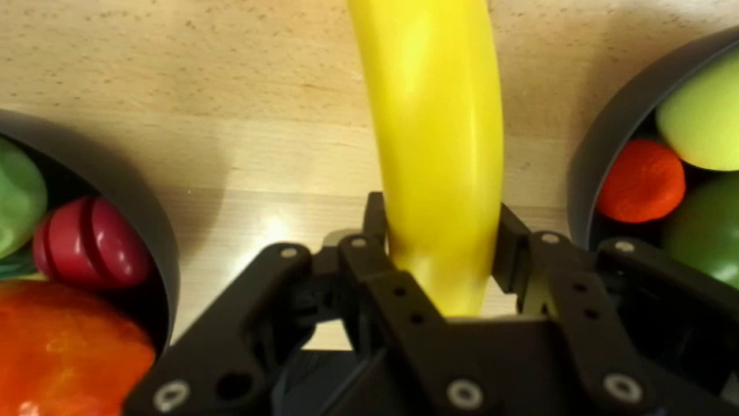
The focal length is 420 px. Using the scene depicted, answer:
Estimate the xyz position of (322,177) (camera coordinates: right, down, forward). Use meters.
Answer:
(-0.029, -0.020, 0.256)

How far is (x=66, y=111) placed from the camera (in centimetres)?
23.9

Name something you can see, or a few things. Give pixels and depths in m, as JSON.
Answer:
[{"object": "yellow banana", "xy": [433, 116], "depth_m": 0.123}]

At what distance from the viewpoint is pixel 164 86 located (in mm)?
234

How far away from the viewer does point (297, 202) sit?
262 mm

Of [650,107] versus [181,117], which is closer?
[650,107]

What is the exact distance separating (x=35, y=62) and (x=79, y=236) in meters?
0.10

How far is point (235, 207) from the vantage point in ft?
0.86

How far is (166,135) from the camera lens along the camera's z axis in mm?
245

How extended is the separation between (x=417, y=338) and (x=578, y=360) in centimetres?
2.8

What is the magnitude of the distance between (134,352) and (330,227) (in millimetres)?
125

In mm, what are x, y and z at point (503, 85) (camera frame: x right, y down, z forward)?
(75, -71, 239)

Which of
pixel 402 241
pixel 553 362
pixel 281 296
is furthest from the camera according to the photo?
pixel 402 241

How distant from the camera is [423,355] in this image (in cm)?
7.5

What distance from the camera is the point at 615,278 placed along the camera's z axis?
0.387 feet

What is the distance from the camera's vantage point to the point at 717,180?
23.4 cm

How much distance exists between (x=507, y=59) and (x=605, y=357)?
196 mm

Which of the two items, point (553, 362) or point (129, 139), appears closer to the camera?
point (553, 362)
